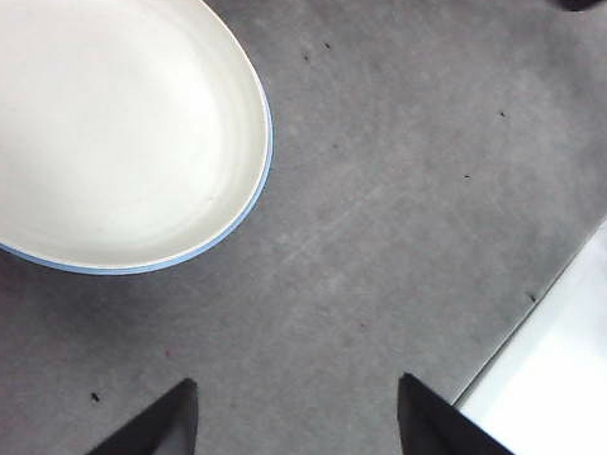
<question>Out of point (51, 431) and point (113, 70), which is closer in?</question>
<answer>Point (51, 431)</answer>
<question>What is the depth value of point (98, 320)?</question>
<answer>~12.4 inches</answer>
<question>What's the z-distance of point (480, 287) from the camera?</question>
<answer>~16.8 inches</answer>
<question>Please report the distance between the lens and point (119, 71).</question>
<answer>~13.9 inches</answer>
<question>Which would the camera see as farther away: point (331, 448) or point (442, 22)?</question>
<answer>Point (442, 22)</answer>
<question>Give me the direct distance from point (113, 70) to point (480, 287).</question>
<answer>~11.5 inches</answer>
